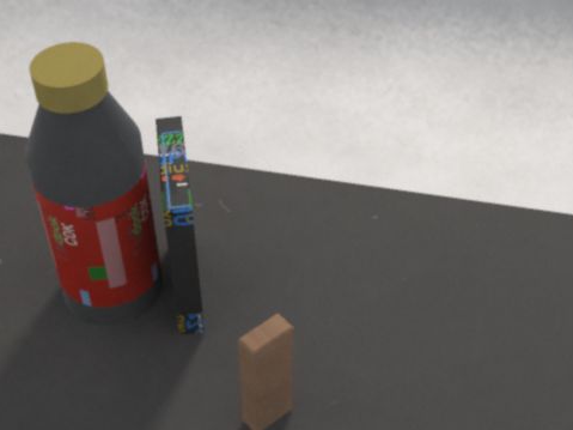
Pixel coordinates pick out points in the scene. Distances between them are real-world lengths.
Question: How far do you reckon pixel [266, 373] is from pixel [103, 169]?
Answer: 107 millimeters.

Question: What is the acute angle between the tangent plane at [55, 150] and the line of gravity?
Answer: 24°.

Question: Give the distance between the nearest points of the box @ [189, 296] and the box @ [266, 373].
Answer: 49 millimeters.

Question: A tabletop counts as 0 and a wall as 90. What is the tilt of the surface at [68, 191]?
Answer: 90°.

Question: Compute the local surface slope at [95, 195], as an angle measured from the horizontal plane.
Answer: 90°.

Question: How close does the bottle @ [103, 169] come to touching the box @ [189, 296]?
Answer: 6 millimeters.

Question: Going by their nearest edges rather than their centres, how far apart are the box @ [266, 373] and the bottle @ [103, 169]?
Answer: 77 millimeters.

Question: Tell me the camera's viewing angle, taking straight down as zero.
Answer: 44°.

